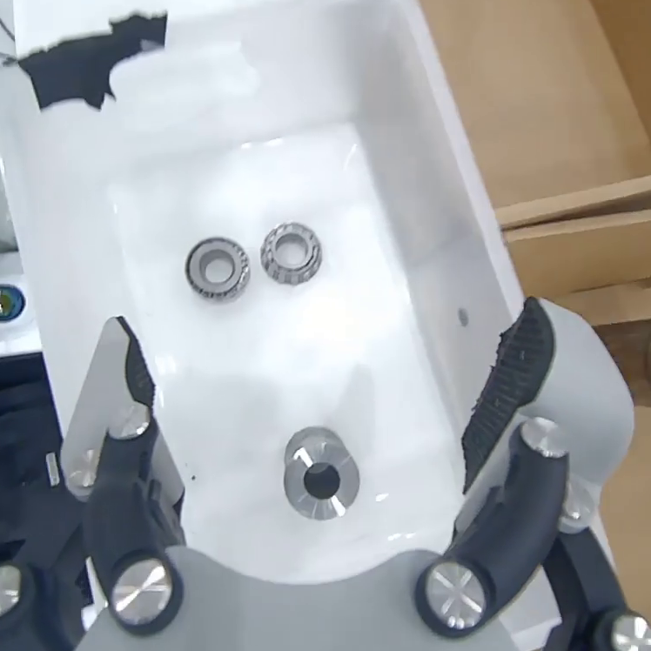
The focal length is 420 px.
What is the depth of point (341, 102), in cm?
26.2
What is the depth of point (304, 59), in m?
0.21
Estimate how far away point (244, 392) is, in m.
0.25
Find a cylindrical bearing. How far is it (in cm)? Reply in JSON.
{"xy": [291, 252], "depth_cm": 25.9}
